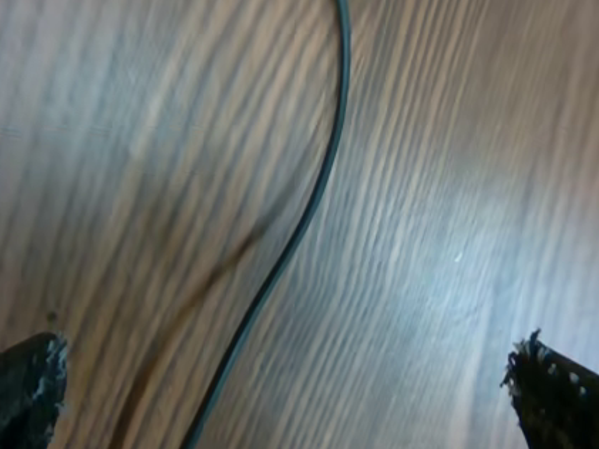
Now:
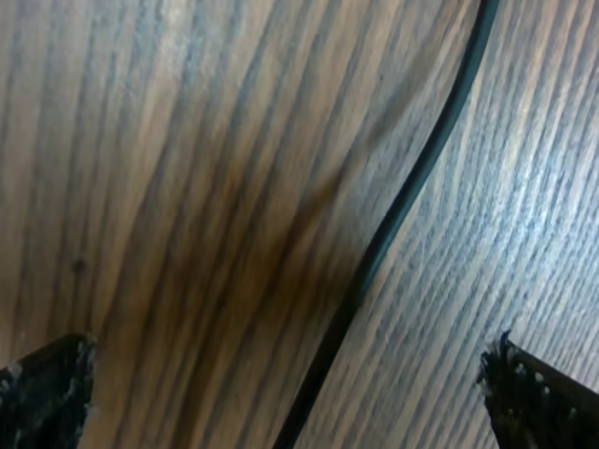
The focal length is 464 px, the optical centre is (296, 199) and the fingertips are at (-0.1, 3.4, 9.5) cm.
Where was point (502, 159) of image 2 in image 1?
[343, 250]
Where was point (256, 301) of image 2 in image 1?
[178, 343]
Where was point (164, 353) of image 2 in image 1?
[108, 381]
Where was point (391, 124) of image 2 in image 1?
[270, 226]
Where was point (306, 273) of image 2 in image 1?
[213, 324]
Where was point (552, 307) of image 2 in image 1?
[378, 348]
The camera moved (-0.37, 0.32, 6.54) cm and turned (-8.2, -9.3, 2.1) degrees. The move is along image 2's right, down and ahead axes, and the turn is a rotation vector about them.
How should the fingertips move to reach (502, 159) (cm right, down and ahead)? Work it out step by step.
In image 1: (343, 250)
Lens distortion: small
Corrected for the turn = (343, 250) rotated by (8.2, 9.3, -2.1) degrees = (421, 181)
Shift in x = 421 - 502 = -81 px
Pixels from centre = 421 - 296 = 125 px
Depth = (focal length * move right - pixels from centre * move ahead) / shift = (464 * (-0.37) - 125 * 6.54) / (-81) = (-171.68 - 817.5) / (-81) = -989.18 / (-81) = 12.2 cm
Right of the camera = (x - centre x) * depth / focal length = (502 - 296) * 12.2 / 464 = 5.4 cm
Down from the camera = (y - centre y) * depth / focal length = (159 - 199) * 12.2 / 464 = -1.1 cm
From the fingertips = (right, down, depth) - fingertips = (5.4, -1.1, 12.2) - (-0.1, 3.4, 9.5) = (5.5, -4.5, 2.7) cm
Between the fingers? no
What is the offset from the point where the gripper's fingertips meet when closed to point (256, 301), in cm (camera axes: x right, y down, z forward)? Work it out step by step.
In image 1: (178, 343)
Lens distortion: small
Corrected for the turn = (178, 343) rotated by (8.2, 9.3, -2.1) degrees = (262, 273)
Shift in y = 273 - 301 = -28 px
Pixels from centre = 273 - 199 = 74 px
Depth = (focal length * move down - pixels from centre * move ahead) / shift = (464 * 0.32 - 74 * 6.54) / (-28) = (148.48 - 483.96) / (-28) = -335.48 / (-28) = 12.0 cm
Right of the camera = (x - centre x) * depth / focal length = (256 - 296) * 12.0 / 464 = -1.0 cm
Down from the camera = (y - centre y) * depth / focal length = (301 - 199) * 12.0 / 464 = 2.6 cm
From the fingertips = (right, down, depth) - fingertips = (-1.0, 2.6, 12.0) - (-0.1, 3.4, 9.5) = (-0.9, -0.8, 2.5) cm
Between the fingers? no
